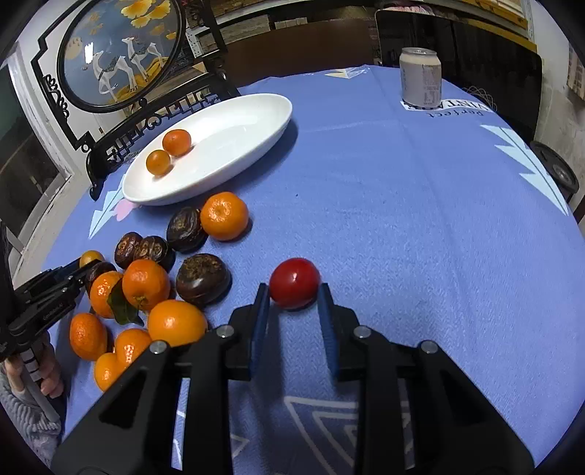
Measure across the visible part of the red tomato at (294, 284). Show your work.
True span ~ 2.7 cm
Opposite edges: (279, 264), (309, 303)
Span in pixels = sqrt((309 - 279)**2 + (303 - 264)**2) = 49 px
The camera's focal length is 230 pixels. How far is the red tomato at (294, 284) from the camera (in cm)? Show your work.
Depth = focal length * true span / span in pixels = 230 * 2.7 / 49 = 12.7 cm
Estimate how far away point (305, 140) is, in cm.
24.8
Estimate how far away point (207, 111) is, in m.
0.338
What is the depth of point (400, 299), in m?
0.118
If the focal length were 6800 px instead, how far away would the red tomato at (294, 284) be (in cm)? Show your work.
Depth = focal length * true span / span in pixels = 6800 * 2.7 / 49 = 374.7 cm
